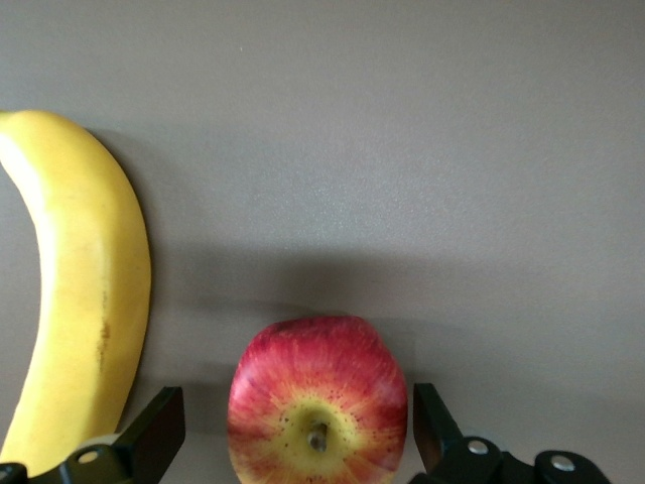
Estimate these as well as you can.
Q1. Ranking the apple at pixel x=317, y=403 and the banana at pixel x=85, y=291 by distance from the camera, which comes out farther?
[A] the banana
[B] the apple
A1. [A]

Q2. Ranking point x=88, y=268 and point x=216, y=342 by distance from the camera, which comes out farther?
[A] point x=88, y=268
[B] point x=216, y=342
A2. [B]

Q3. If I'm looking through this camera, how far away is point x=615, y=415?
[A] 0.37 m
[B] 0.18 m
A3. [B]

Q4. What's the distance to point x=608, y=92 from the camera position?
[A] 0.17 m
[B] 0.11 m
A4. [A]

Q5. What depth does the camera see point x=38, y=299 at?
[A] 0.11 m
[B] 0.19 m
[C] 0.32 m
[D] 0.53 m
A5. [B]

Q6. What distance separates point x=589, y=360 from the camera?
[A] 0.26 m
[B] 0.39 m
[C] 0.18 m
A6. [C]

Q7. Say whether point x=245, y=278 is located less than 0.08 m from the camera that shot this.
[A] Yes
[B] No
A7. [B]

